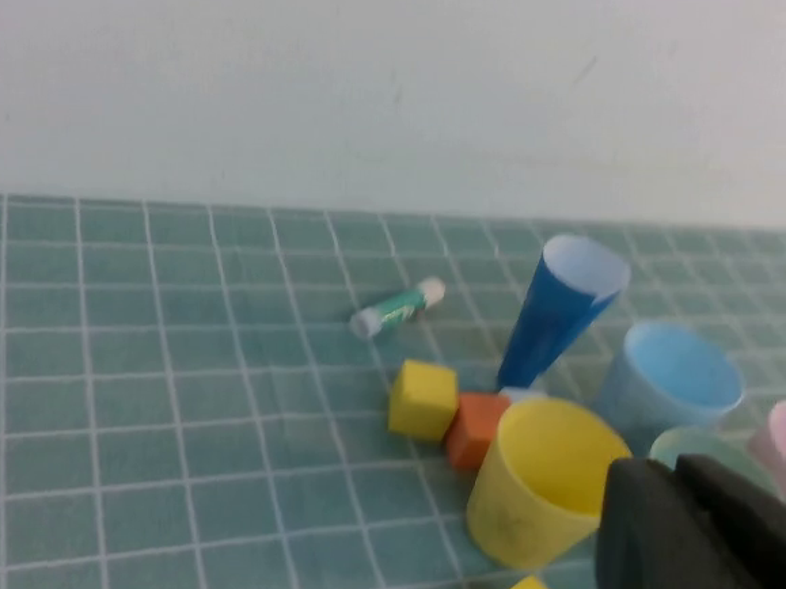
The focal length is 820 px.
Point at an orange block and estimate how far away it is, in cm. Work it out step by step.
Location: (474, 429)
Opposite edges: (462, 468), (486, 393)
Size in pixels = sqrt((486 - 462)**2 + (468 - 393)**2) = 79 px
Physical size ~ 5.0 cm
Distance = focal length * physical size / size in pixels = 820 * 5.0 / 79 = 51.9 cm
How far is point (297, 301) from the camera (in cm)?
61.7
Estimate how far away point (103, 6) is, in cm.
54.5
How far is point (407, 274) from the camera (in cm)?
67.8
